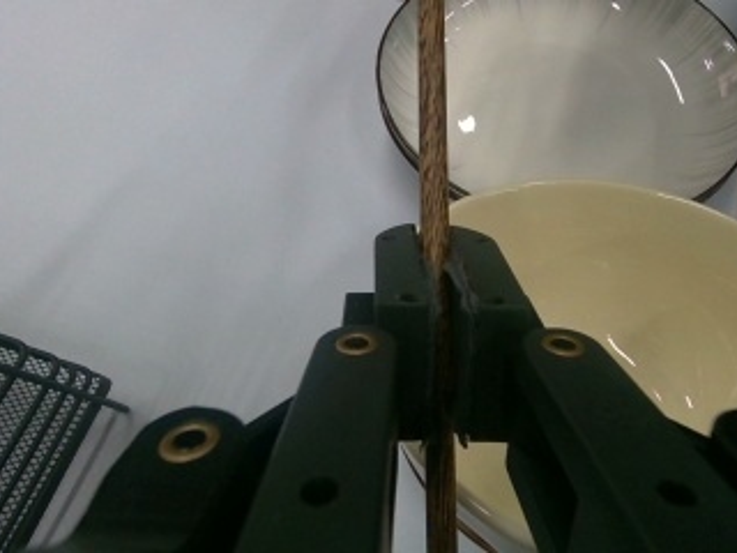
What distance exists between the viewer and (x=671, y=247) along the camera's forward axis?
0.515 ft

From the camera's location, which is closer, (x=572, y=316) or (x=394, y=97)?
(x=572, y=316)

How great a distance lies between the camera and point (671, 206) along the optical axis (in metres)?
0.15

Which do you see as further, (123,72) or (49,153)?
(123,72)

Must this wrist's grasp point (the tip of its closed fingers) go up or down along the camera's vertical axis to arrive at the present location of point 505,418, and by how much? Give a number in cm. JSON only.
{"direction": "down", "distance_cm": 2.1}

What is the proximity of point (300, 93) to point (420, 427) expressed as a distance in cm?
25.5

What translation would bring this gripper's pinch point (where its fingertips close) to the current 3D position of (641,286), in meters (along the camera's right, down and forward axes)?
(0.079, 0.002, 0.059)

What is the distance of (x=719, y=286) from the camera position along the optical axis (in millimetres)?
147

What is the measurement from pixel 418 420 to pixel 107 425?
0.615ft

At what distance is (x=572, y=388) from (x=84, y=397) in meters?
0.19

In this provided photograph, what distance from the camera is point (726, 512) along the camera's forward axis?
0.149ft

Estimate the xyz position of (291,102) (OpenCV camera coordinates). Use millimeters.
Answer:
(-44, -101, 294)

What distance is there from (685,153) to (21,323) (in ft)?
1.08

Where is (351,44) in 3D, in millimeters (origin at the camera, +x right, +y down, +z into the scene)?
(-10, -144, 311)

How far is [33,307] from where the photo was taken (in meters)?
0.25

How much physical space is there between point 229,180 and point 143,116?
74 millimetres

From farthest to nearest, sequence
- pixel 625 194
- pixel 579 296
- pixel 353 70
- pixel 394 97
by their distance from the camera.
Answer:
pixel 353 70
pixel 394 97
pixel 579 296
pixel 625 194

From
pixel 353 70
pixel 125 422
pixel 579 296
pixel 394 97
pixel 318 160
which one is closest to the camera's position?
pixel 579 296

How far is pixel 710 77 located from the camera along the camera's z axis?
0.24 meters

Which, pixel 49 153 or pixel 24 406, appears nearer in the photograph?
pixel 24 406

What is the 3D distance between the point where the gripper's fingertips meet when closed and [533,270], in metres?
0.08

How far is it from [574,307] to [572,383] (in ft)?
0.43

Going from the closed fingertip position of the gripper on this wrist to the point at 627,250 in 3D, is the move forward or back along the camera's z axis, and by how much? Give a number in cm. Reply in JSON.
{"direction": "forward", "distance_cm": 5.6}

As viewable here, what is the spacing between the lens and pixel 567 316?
7.36 inches

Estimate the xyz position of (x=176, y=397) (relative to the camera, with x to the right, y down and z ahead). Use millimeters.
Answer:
(-84, 53, 225)

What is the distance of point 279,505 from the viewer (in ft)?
0.16

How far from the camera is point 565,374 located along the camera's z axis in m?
0.07
